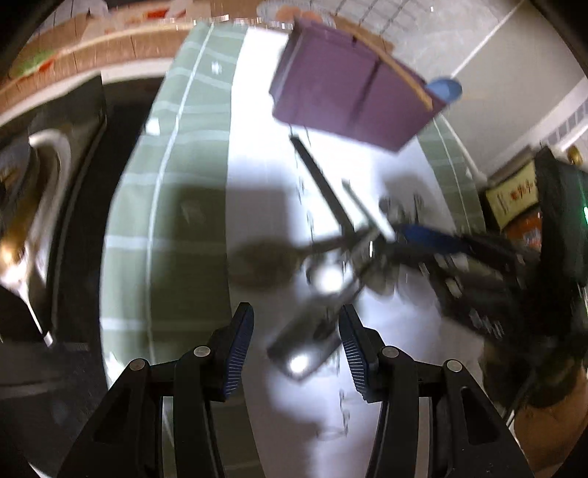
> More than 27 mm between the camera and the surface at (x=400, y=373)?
yes
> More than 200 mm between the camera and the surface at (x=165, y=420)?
no
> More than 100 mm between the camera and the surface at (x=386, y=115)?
yes
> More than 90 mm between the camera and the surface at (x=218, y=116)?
yes
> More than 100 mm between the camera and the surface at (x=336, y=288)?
yes
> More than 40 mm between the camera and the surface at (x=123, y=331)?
yes
